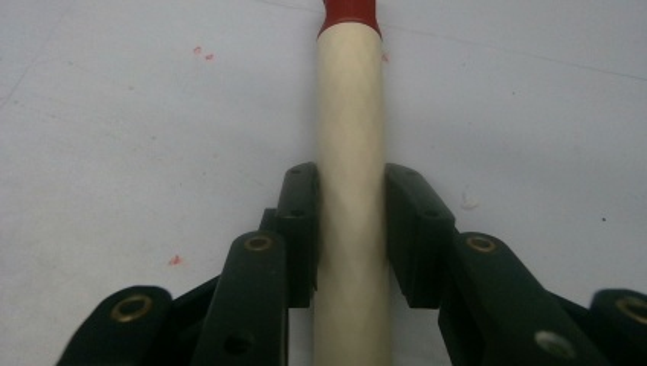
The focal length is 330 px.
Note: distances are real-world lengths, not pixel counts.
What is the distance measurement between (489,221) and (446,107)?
47 millimetres

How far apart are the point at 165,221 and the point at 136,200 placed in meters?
0.013

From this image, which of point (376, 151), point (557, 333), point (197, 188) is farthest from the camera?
point (197, 188)

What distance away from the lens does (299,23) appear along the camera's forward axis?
14.3 cm

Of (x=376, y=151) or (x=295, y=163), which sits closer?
(x=376, y=151)

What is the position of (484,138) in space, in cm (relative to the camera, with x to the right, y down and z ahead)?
(6.2, -1.7, 12.7)

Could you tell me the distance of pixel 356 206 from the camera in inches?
3.47

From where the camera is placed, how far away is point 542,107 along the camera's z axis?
0.133 m

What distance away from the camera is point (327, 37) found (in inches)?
4.18

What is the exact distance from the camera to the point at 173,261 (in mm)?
107

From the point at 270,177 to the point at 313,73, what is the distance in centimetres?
4.7

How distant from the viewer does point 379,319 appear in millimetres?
80

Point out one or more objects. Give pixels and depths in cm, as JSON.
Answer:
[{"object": "cream handle", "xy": [350, 176], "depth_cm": 9.0}]

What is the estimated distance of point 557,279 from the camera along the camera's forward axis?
0.361ft

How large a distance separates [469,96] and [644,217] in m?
0.075

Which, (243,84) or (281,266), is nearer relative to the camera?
(281,266)

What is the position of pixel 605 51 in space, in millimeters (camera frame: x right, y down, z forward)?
(123, -58, 144)

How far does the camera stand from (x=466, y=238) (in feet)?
0.235
